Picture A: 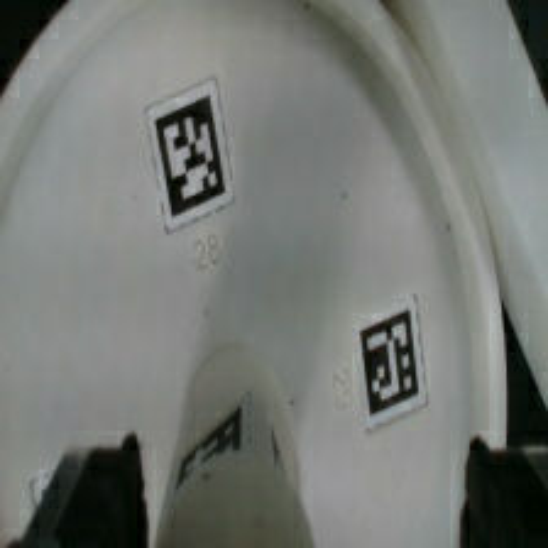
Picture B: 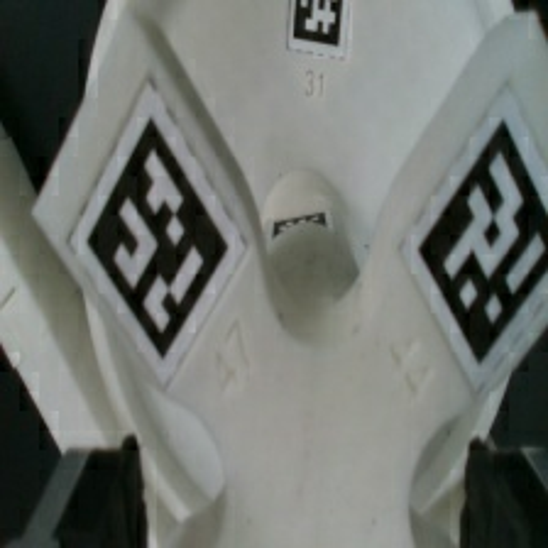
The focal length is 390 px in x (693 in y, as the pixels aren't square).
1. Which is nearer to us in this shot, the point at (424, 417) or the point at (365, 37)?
point at (424, 417)
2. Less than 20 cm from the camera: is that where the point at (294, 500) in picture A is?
Yep.
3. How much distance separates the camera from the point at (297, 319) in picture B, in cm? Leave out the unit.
8.5
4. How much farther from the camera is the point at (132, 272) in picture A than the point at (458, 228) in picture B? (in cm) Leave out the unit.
6.9
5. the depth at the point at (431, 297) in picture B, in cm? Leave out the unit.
7.6
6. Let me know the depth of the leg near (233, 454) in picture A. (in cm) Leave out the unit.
9.5
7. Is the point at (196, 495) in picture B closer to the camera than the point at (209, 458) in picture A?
Nope.
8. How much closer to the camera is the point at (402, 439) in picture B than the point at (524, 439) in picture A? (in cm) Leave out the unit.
8.3
